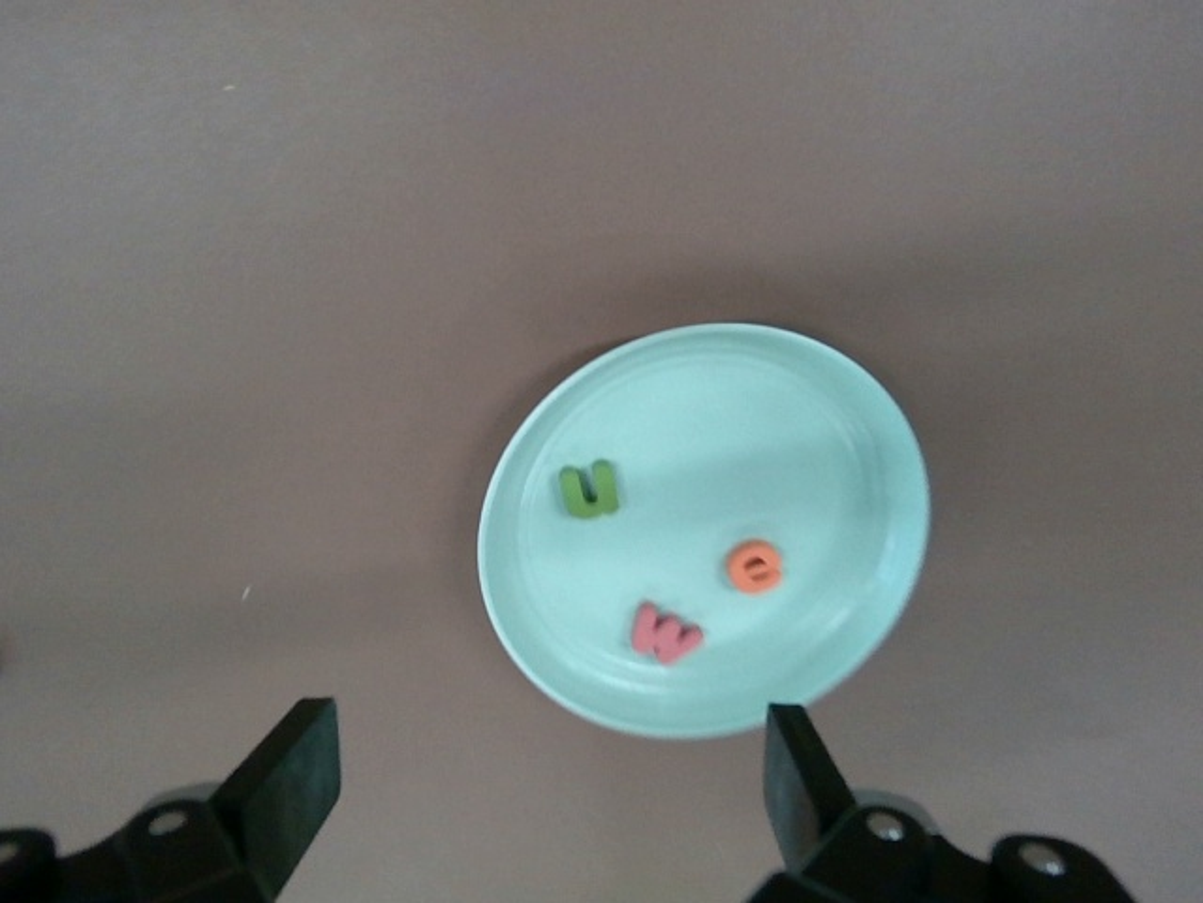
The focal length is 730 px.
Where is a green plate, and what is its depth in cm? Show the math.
Pixel: (826, 435)
Edge pixels: (493, 622), (915, 437)
Size in pixels = √((915 - 493)² + (622 - 437)²) = 461 px
Physical size ≈ 19.7 cm
Depth = focal length · physical size / size in pixels = 730 · 19.7 / 461 = 31.2 cm
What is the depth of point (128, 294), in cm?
28.0
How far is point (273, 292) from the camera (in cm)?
28.5
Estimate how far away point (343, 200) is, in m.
0.276
